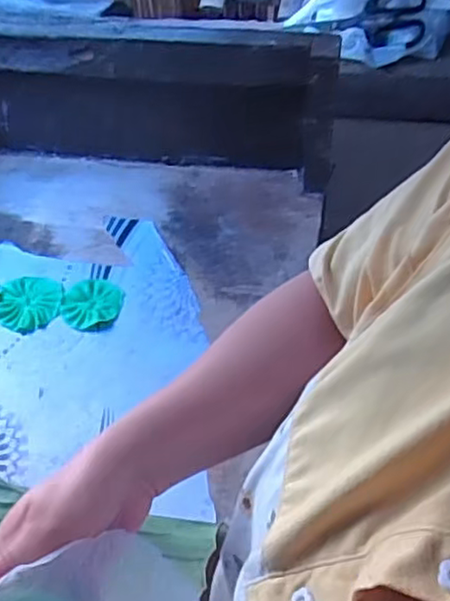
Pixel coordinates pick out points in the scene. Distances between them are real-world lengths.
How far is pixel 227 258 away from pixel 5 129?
1.192 feet

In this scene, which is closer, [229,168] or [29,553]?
[29,553]

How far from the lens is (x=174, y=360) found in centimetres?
70.6

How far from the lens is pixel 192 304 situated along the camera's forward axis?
746 millimetres

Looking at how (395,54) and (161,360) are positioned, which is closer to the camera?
(161,360)

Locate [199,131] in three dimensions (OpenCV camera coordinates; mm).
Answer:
(-32, -201, 829)

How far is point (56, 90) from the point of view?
2.605 feet

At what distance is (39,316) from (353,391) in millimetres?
524

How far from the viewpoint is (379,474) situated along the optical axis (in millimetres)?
264

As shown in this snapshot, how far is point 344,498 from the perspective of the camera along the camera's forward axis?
0.272 metres

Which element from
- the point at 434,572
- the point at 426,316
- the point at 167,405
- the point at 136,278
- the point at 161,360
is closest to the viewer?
the point at 434,572

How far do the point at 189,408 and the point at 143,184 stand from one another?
0.517 metres

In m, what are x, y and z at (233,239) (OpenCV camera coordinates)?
(0.010, -0.070, 0.802)

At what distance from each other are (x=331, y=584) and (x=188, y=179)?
0.663 metres

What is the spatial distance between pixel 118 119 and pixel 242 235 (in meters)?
0.203

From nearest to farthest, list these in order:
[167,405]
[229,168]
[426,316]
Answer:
[426,316] < [167,405] < [229,168]

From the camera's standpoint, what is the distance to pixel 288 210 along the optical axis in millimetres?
826

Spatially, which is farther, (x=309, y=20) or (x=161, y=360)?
(x=309, y=20)

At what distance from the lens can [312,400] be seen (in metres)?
0.323

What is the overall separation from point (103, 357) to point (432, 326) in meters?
0.485

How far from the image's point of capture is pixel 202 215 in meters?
0.833

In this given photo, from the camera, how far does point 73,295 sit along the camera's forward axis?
0.768 m

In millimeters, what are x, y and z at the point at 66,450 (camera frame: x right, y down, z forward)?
(-156, 147, 647)
